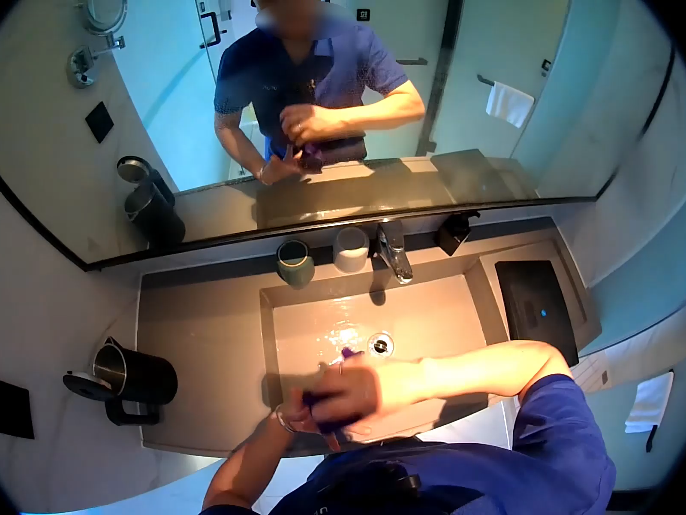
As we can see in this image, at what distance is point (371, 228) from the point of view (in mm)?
577

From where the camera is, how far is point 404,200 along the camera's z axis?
2.977 ft

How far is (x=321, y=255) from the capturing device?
609 millimetres

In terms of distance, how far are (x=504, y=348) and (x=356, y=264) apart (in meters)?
0.390

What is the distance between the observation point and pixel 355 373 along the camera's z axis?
258 millimetres

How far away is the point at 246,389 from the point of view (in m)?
0.477

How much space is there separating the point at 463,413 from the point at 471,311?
1.121 feet

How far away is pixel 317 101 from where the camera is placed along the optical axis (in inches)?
23.03

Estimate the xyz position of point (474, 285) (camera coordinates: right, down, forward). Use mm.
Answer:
(405, 86, 736)

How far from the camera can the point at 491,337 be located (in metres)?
0.653

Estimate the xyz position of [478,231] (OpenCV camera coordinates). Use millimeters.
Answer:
(403, -76, 710)

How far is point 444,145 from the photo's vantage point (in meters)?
1.678

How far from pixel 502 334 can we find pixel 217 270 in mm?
761

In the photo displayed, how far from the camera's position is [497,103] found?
1.198 m

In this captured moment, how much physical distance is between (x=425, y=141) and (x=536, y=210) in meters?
1.198

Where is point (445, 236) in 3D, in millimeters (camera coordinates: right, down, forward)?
(256, -53, 625)

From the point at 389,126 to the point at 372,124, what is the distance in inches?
2.19

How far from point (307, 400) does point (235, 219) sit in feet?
1.869
